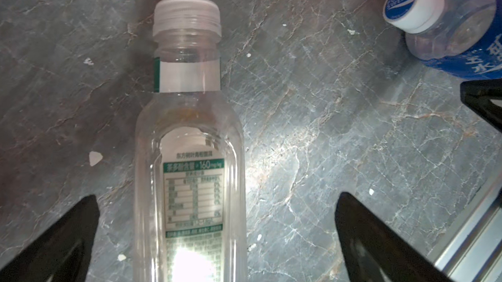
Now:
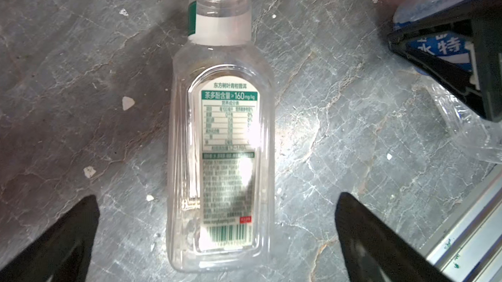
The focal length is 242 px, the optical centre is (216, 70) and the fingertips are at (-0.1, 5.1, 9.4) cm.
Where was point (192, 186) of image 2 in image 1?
[156, 266]
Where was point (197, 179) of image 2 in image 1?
[161, 259]
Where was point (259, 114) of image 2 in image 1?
[227, 180]
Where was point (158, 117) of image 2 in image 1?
[128, 171]
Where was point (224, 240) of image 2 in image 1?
out of view
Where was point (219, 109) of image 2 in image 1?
[183, 182]
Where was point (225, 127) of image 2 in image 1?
[190, 200]
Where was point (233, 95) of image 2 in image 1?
[198, 165]
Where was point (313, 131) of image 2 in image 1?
[293, 172]
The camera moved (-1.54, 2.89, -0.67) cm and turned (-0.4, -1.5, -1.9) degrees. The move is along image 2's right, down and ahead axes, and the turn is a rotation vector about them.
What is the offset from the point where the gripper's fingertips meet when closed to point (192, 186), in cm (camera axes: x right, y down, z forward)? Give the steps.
Match in image 1: (156, 266)
Lens distortion: small
With the camera's turn undone = (156, 266) rotated by (0.4, 1.5, 1.9) degrees = (157, 260)
Parallax in y = 260 - 186 = 74 px
Pixels from centre = 260 - 70 = 190 px
Depth = (focal length * move down - pixels from centre * move ahead) / parallax = (242 * 2.89 - 190 * (-0.67)) / 74 = (699.38 - (-127.3)) / 74 = 826.68 / 74 = 11.2 cm
Right of the camera: about -1.1 cm
Down from the camera: about 5.0 cm
Offset = (right, down, depth) - fingertips = (-1.1, 5.0, 11.2) - (-0.1, 5.1, 9.4) = (-1.0, -0.1, 1.8) cm
Between the fingers? no
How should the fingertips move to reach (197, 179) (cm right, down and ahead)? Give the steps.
Match in image 1: (161, 259)
Lens distortion: small
With the camera's turn undone = (161, 259) rotated by (0.4, 1.5, 1.9) degrees = (162, 253)
Parallax in y = 253 - 179 = 74 px
Pixels from centre = 253 - 70 = 183 px
Depth = (focal length * move down - pixels from centre * move ahead) / parallax = (242 * 2.89 - 183 * (-0.67)) / 74 = (699.38 - (-122.61)) / 74 = 821.99 / 74 = 11.1 cm
Right of the camera: about -0.9 cm
Down from the camera: about 4.7 cm
Offset = (right, down, depth) - fingertips = (-0.9, 4.7, 11.1) - (-0.1, 5.1, 9.4) = (-0.8, -0.4, 1.7) cm
Between the fingers? no
